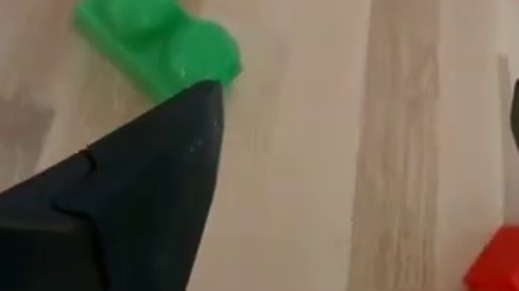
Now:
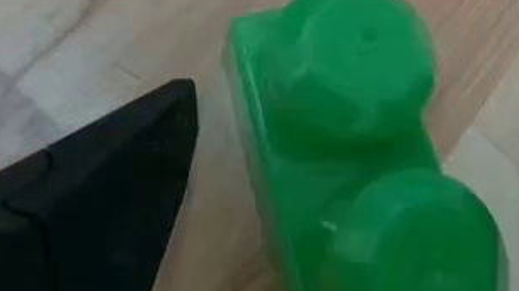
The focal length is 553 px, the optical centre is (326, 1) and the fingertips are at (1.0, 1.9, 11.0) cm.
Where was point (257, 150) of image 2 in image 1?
[120, 56]
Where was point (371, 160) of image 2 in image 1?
[166, 33]
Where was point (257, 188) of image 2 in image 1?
[124, 71]
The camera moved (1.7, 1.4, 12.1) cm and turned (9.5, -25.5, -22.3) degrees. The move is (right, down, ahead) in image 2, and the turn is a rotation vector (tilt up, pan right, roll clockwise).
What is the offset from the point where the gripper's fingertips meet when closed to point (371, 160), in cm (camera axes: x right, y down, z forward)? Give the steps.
Match in image 1: (166, 33)
Lens distortion: too large to triangulate
Depth by eye: about 9.0 cm
Right of the camera = (x - centre x) * depth / focal length = (371 - 326) * 9.0 / 553 = 0.7 cm
Down from the camera = (y - centre y) * depth / focal length = (160 - 1) * 9.0 / 553 = 2.6 cm
Offset = (right, down, depth) - fingertips = (0.7, 2.6, 9.0) - (1.0, 1.9, 11.0) = (-0.3, 0.7, -2.0) cm
Would the fingertips close on that exact spot? yes
